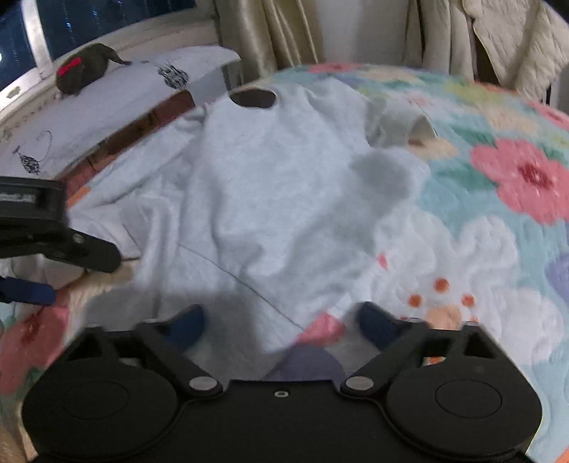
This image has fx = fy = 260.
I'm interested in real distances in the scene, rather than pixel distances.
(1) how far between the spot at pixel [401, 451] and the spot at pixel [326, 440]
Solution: Approximately 0.6 inches.
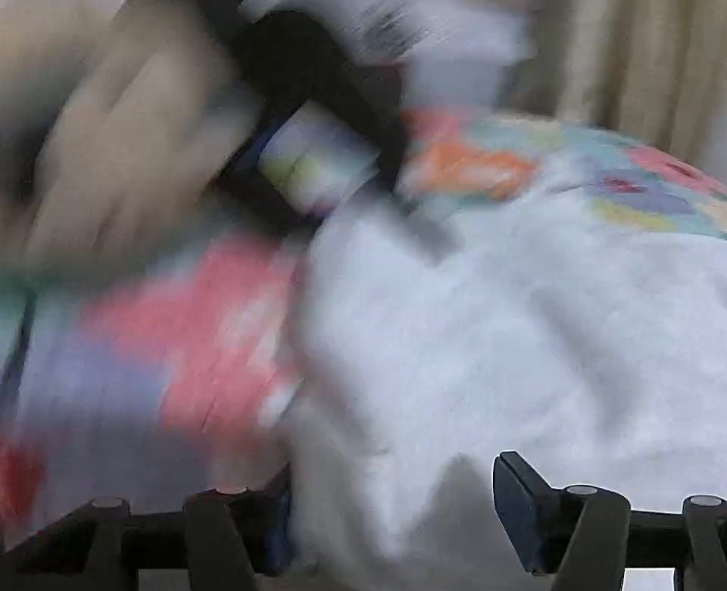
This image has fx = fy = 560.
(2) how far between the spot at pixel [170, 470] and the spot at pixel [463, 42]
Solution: Approximately 23.2 inches.
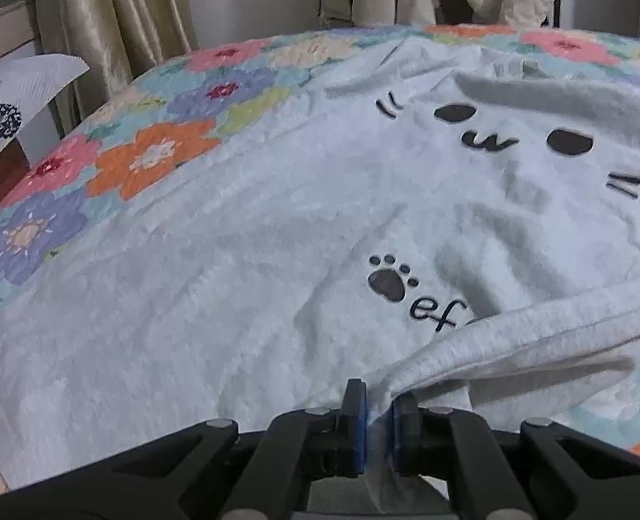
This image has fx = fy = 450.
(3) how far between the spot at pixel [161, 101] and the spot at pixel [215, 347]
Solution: Approximately 18.7 inches.
